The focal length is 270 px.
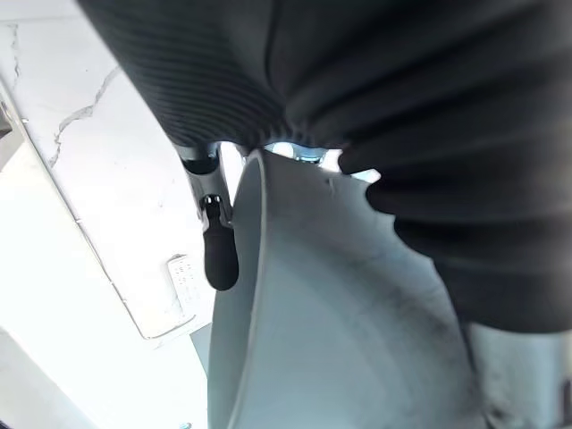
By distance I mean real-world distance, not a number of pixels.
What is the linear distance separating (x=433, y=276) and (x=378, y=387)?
3.8 centimetres

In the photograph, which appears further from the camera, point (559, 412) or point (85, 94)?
point (85, 94)

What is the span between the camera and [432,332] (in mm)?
81

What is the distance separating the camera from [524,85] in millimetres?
41

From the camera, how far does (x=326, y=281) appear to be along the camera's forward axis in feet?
0.263

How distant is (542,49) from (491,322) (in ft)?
0.191

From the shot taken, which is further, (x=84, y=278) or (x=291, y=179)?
(x=84, y=278)

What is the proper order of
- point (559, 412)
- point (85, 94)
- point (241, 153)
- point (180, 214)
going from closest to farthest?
point (559, 412)
point (241, 153)
point (85, 94)
point (180, 214)

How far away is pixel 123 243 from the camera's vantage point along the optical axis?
715 mm

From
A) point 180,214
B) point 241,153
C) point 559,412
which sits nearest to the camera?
point 559,412

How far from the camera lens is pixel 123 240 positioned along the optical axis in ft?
2.337

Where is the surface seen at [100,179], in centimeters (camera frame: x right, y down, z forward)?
(-44.2, -9.9, 62.6)

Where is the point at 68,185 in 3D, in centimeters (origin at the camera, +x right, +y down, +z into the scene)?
(-49.2, -8.1, 59.5)

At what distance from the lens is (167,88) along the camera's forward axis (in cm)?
6.9

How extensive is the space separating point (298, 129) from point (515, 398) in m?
0.092

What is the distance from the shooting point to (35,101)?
0.508m

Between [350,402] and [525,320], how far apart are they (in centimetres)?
5.2

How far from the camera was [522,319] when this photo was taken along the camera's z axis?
61 mm

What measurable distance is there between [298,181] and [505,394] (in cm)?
8.5

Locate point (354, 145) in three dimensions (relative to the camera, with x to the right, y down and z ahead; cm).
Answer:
(1.5, -1.9, 6.5)

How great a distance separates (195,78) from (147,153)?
693 millimetres

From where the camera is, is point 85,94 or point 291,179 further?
point 85,94

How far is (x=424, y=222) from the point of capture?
0.065 m
